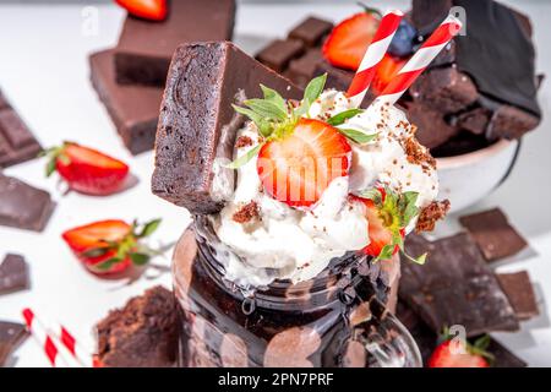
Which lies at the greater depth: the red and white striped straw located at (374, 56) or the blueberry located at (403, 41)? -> The blueberry
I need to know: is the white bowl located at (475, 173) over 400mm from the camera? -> Yes
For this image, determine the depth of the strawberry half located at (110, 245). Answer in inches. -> 23.9in
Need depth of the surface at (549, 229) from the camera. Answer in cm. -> 65.0cm
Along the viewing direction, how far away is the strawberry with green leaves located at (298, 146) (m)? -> 0.429m
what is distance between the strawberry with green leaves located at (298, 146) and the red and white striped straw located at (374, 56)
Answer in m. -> 0.046m
